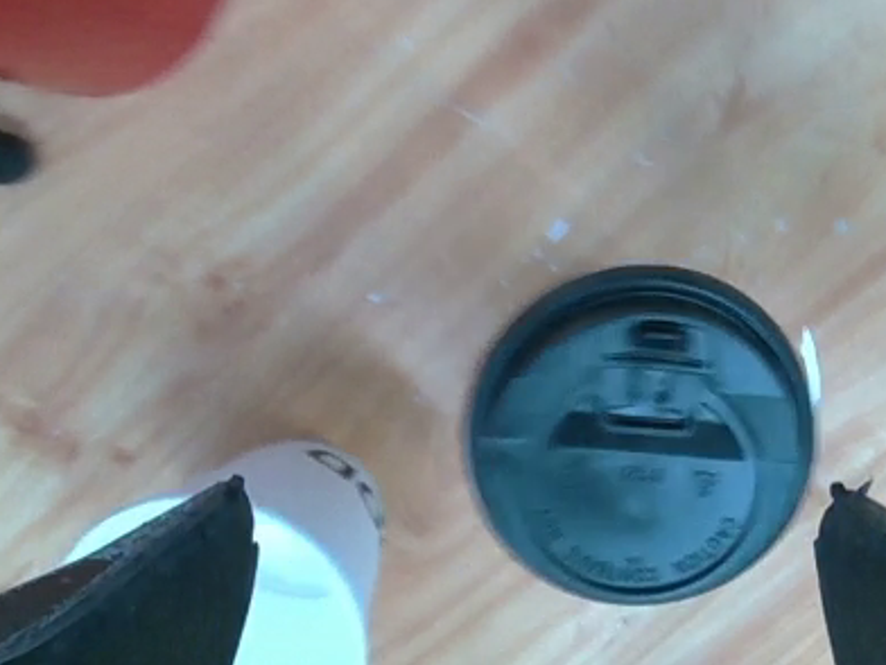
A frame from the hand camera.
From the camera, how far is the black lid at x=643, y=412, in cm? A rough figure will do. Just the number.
24
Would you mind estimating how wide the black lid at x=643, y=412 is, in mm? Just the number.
85
